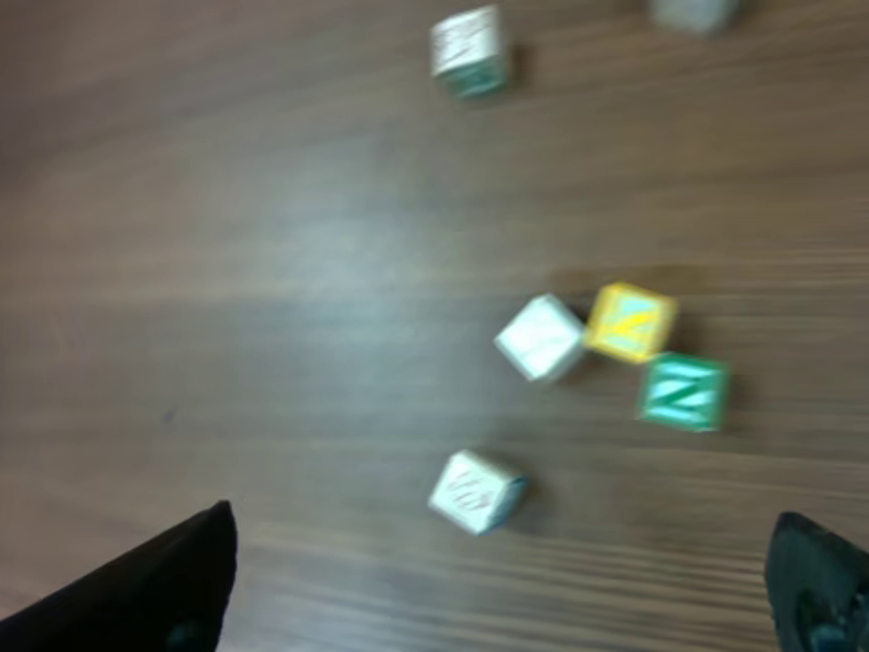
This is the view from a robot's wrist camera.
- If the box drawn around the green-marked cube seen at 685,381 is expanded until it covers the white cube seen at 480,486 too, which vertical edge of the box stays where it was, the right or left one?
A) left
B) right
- B
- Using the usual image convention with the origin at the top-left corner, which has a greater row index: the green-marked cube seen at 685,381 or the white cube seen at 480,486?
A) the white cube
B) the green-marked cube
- A
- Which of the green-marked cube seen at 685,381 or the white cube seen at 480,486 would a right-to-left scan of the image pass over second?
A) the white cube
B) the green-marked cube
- A
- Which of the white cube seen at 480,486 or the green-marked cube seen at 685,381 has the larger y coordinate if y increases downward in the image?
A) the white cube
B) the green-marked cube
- A
